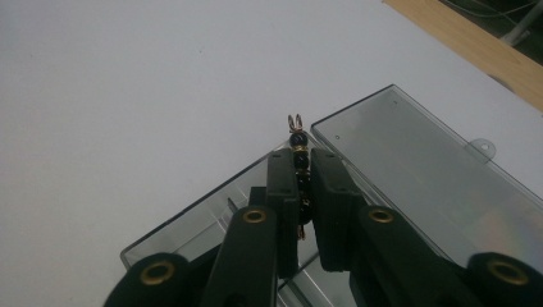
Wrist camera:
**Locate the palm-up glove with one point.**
no palm-up glove in view

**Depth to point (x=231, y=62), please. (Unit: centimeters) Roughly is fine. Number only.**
27

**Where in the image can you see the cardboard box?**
cardboard box not visible

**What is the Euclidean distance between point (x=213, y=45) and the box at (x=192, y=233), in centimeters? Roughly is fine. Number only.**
18

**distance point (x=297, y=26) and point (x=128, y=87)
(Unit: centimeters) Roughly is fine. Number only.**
18

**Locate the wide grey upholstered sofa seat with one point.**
wide grey upholstered sofa seat not visible

